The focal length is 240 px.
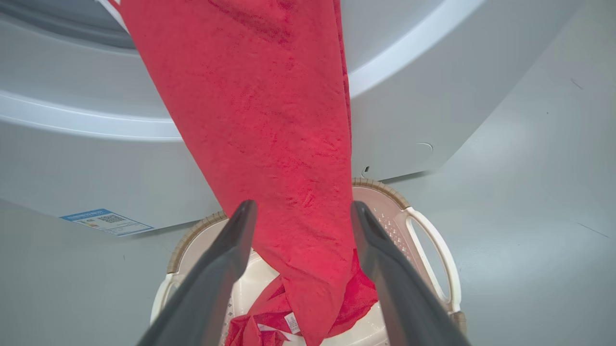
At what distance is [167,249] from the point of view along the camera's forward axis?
34.0 centimetres
